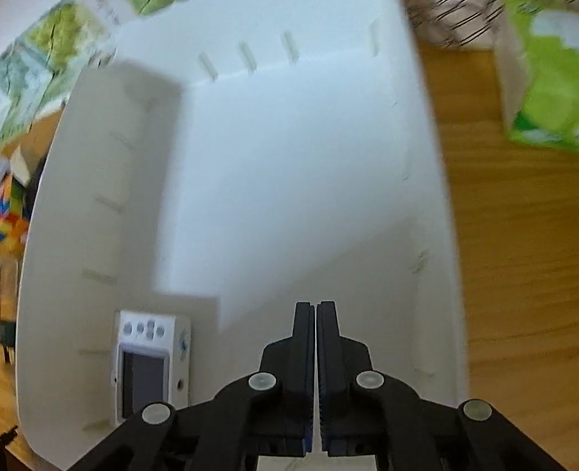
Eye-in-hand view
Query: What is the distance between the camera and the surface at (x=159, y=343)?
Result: 20cm.
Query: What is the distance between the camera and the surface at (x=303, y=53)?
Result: 25cm.
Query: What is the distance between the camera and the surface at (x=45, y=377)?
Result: 17cm.
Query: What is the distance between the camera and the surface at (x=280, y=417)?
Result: 7cm.
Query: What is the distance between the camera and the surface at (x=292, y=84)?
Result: 26cm.
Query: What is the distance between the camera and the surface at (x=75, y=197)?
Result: 22cm.
